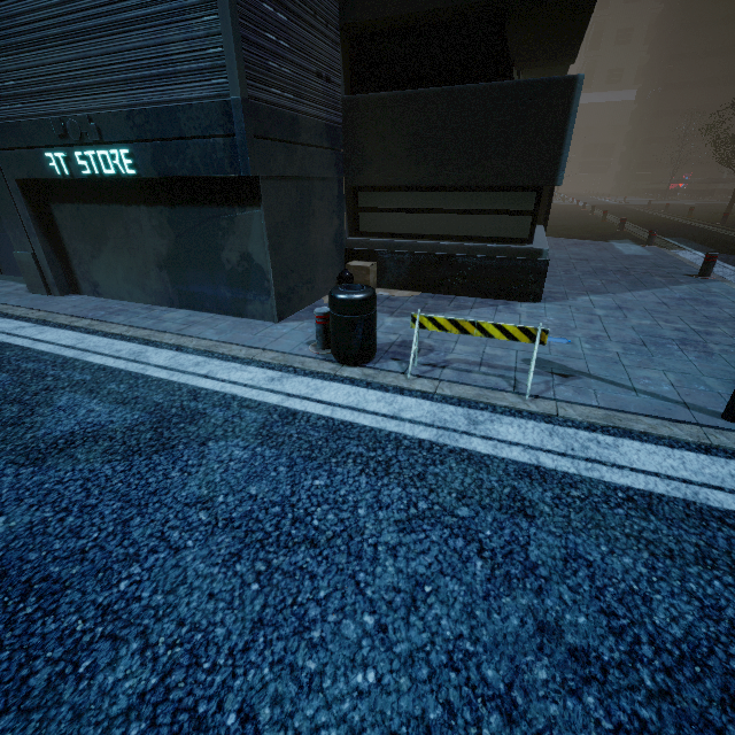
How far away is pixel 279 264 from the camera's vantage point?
5.89 meters

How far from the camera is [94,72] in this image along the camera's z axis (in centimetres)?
513

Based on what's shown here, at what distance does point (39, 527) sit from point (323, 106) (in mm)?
6897

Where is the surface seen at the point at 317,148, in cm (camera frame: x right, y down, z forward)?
(-86, -378, 634)

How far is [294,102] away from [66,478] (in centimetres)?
570

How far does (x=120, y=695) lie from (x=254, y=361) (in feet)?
11.9

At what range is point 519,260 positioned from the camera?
6.80 meters

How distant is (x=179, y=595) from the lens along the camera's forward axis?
212 centimetres

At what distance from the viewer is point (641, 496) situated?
277cm

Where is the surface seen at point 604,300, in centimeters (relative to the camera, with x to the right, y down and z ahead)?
(461, -131, 714)

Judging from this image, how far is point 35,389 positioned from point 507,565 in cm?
521

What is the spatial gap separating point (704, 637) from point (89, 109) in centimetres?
859

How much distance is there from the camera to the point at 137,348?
17.5 ft

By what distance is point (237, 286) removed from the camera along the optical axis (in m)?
6.09

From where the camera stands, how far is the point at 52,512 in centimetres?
267

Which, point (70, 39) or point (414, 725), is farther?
point (70, 39)

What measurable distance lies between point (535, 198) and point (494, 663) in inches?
279

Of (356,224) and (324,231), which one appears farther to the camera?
(356,224)

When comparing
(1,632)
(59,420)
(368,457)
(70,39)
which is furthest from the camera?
(70,39)

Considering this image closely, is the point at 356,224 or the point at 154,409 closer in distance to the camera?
the point at 154,409

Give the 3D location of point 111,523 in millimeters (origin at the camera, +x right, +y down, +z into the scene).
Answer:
(-1795, 1093, 2582)

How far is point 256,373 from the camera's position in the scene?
4598 mm

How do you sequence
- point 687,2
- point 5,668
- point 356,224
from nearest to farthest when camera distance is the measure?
1. point 5,668
2. point 356,224
3. point 687,2
